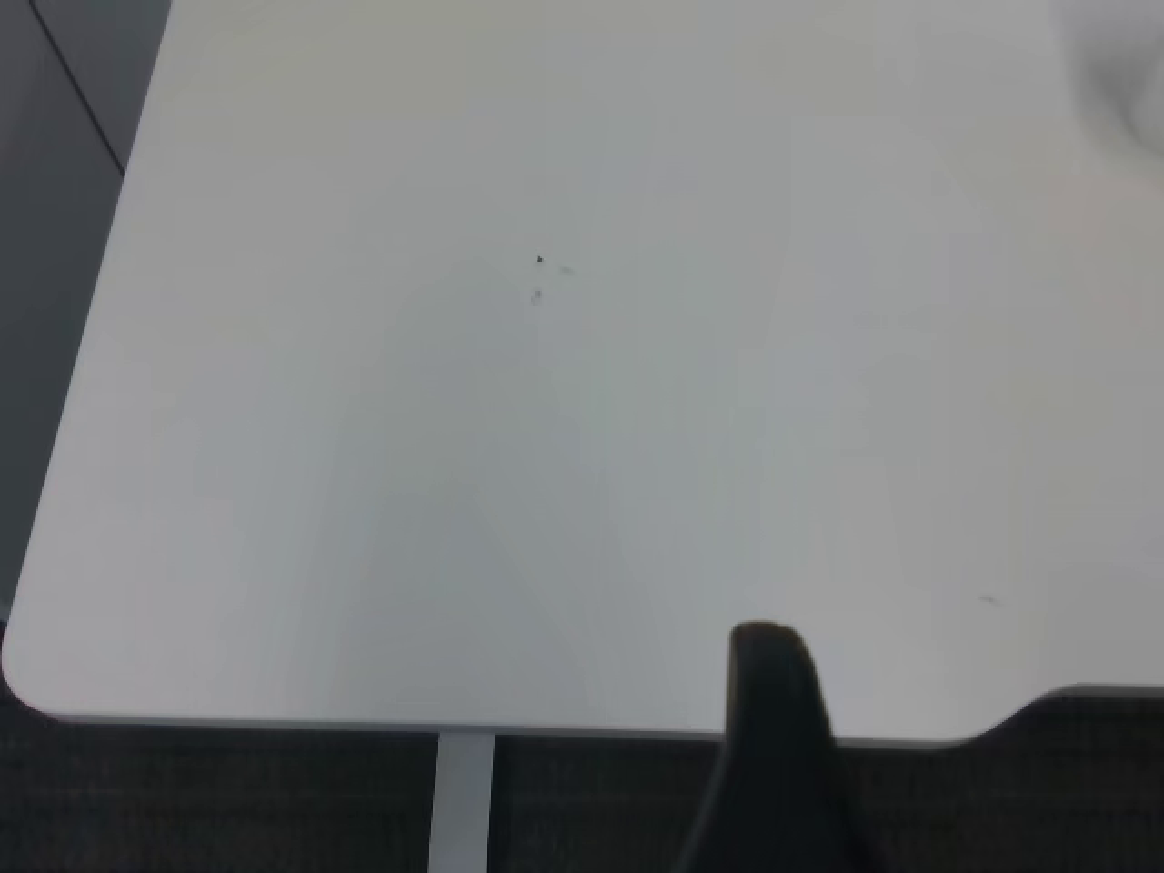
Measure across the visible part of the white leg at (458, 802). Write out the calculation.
Physical span ≈ 6.2 cm
Edges: (434, 801), (490, 805)
Apparent span = sqrt((490 - 434)^2 + (805 - 801)^2) = 56 px
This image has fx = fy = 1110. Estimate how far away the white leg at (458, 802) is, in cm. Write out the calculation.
Depth = focal length * physical span / apparent span = 1110 * 6.2 / 56 = 122.9 cm
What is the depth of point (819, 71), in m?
0.62
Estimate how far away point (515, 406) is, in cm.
51.7
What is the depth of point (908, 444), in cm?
51.0
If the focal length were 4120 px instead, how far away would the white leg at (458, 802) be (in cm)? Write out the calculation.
Depth = focal length * physical span / apparent span = 4120 * 6.2 / 56 = 456.1 cm
